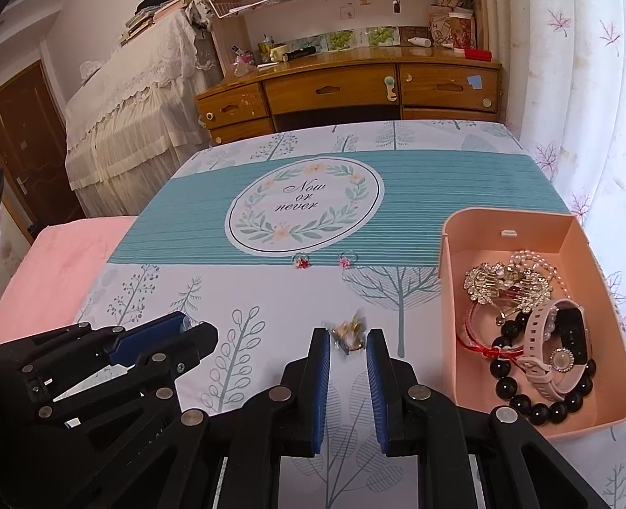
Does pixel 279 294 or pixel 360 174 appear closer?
pixel 279 294

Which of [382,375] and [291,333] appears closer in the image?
[382,375]

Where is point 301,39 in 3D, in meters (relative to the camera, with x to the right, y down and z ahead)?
(-0.094, -1.105, 1.169)

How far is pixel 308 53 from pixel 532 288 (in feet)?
4.716

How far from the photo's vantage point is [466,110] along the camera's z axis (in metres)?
0.757

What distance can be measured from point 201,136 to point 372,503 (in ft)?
4.650

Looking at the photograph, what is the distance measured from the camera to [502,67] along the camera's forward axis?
59.9cm

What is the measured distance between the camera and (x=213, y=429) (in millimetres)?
66

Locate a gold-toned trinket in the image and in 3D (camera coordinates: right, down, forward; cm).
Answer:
[348, 335], at (2.6, 6.0, 20.5)

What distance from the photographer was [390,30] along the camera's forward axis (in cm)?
101.9

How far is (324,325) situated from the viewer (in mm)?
216

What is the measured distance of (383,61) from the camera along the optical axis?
2.440ft

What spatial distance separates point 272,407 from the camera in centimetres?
7.0

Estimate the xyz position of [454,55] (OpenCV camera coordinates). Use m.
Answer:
(0.452, -0.688, 0.710)

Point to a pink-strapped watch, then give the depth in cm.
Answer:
(552, 345), 14.3 cm

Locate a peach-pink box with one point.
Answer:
(613, 313)

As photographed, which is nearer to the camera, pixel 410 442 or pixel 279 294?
pixel 410 442

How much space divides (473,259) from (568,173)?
1.277 feet

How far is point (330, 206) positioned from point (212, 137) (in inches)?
42.07

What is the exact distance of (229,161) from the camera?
502mm
